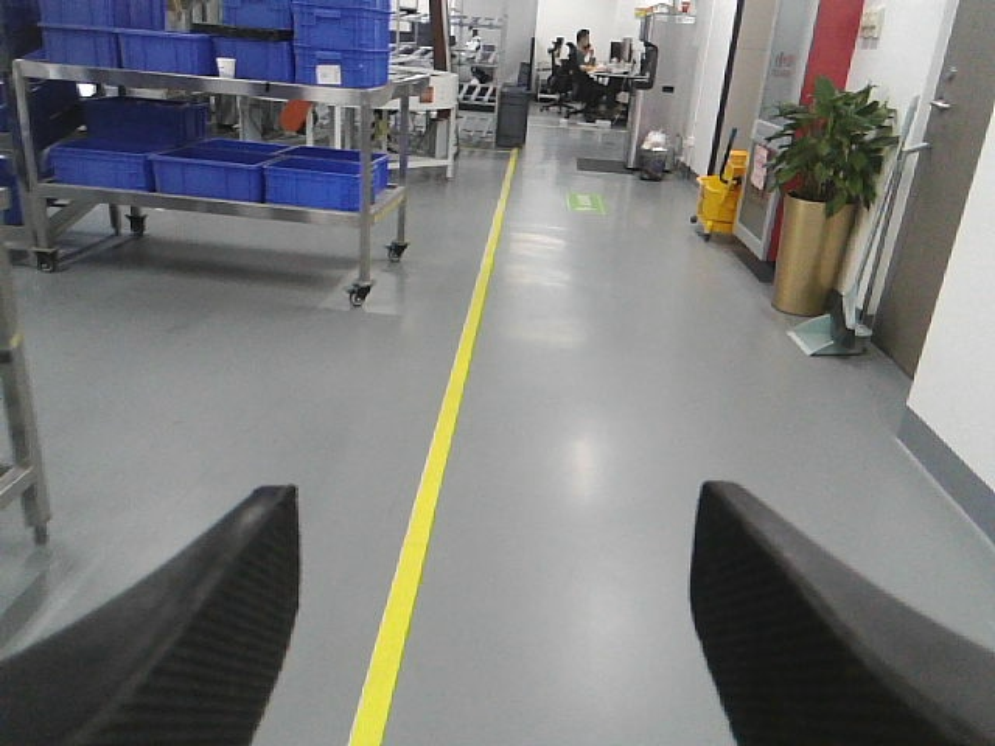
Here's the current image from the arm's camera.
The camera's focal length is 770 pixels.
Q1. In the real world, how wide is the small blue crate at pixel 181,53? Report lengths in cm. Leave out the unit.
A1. 15.5

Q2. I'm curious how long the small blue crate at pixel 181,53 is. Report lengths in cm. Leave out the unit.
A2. 35.7

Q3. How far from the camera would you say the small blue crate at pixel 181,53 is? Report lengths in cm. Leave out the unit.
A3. 312.1

